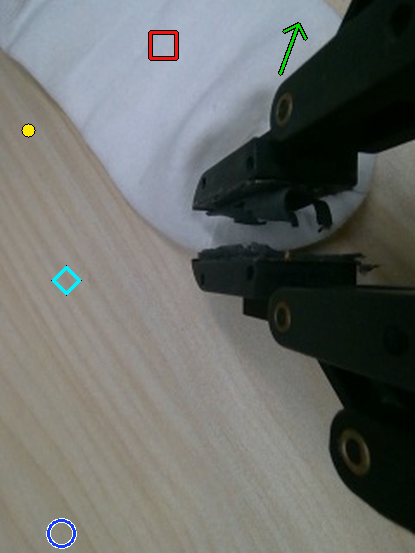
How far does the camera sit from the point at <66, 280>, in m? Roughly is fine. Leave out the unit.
0.14

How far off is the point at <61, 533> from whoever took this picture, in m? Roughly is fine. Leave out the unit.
0.13

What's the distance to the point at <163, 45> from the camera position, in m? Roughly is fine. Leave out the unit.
0.13

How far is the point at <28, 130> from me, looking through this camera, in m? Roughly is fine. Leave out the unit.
0.15

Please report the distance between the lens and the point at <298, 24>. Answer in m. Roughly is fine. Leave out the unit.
0.11

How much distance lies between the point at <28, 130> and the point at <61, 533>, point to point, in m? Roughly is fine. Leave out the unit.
0.15

